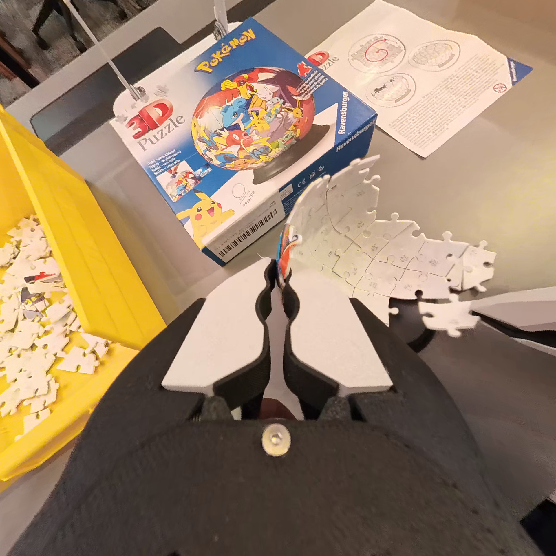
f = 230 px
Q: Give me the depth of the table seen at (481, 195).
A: around 8.3 inches
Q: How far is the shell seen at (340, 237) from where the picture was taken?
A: around 7.2 inches
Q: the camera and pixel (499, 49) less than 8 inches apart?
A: no
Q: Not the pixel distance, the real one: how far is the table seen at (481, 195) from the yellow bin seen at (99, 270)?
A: around 13.1 inches
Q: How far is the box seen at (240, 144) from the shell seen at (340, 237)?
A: around 5.0 inches
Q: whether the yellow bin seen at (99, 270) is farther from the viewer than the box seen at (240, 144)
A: no
